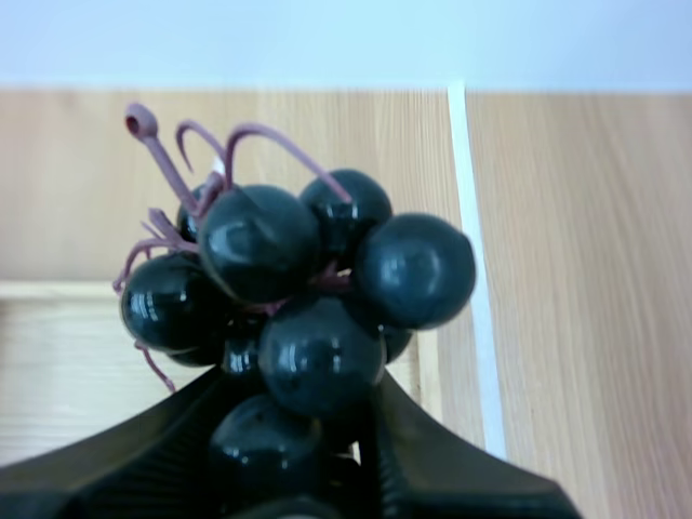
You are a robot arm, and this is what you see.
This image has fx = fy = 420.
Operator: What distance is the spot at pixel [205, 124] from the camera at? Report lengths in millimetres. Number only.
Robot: 290
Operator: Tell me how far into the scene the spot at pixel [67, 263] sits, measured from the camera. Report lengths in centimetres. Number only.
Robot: 26.0
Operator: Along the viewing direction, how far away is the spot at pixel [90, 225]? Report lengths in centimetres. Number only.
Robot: 26.8
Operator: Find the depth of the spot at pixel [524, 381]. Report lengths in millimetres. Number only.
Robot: 252
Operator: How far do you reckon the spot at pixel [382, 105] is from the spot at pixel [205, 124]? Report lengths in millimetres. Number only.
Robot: 125
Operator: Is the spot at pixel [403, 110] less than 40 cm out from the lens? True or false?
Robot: true
